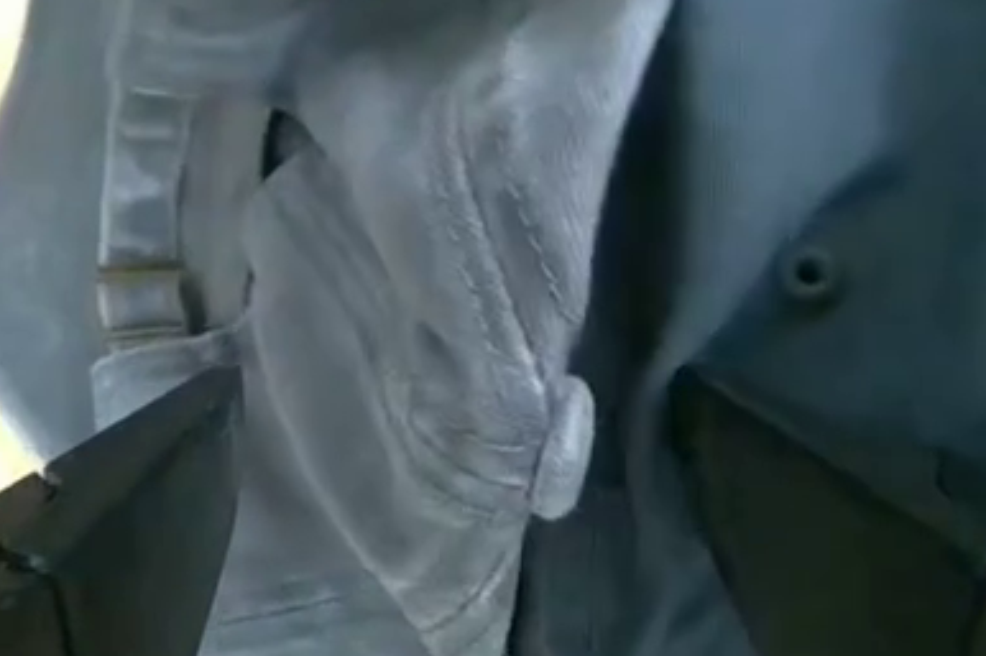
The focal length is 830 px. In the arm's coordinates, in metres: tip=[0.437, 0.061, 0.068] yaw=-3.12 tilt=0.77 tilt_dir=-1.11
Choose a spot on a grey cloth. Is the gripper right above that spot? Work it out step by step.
Grey cloth: at (918, 126)
Spot straight below the gripper: (478, 397)
Offset right in the image ≈ 0.056 m
Offset up in the image ≈ 0.029 m
Image right, in the arm's axes = (cos(yaw), sin(yaw)) = (cos(-3.12), sin(-3.12)) = (-1.000, -0.022)
Image up, in the arm's axes = (-sin(yaw), cos(yaw)) = (0.022, -1.000)
Move = offset right * image right + offset up * image up = 0.056 * (-1.000, -0.022) + 0.029 * (0.022, -1.000) = (-0.055, -0.030) m
Target = tip + move = (0.437, 0.061) + (-0.055, -0.030) = (0.382, 0.031) m
Length of the move = sqrt((-0.055)^2 + (-0.030)^2) = 0.063 m
Lined up (within 0.02 m)? 0.063 >= 0.02, so no
